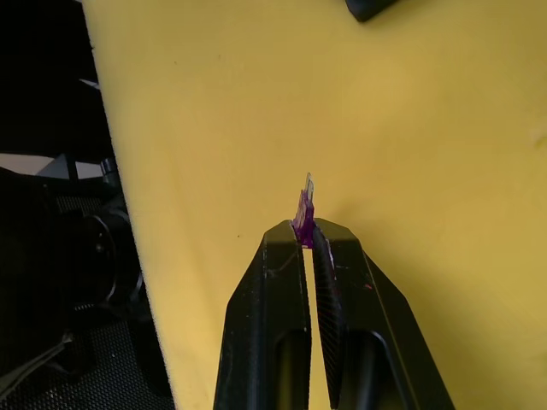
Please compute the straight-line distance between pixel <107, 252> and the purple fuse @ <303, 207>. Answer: about 9.7 in
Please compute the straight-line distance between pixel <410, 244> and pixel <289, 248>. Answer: about 1.8 in
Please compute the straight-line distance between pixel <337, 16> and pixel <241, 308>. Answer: about 4.2 in
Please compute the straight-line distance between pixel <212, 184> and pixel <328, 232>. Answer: about 3.2 in
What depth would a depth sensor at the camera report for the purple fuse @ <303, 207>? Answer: about 3.9 in
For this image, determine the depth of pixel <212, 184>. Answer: about 6.1 in
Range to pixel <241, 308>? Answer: about 2.6 in
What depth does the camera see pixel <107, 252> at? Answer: about 11.4 in
